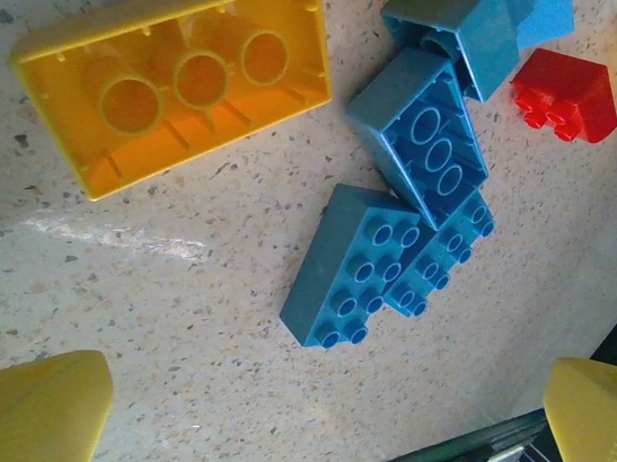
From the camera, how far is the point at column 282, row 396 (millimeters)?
221 millimeters.
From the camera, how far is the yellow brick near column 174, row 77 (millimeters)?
91 millimeters.
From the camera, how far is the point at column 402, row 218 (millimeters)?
166 millimeters.
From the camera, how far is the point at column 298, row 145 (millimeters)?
146 millimeters.
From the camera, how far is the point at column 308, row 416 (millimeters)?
246 millimeters.
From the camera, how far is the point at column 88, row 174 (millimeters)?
92 millimeters.
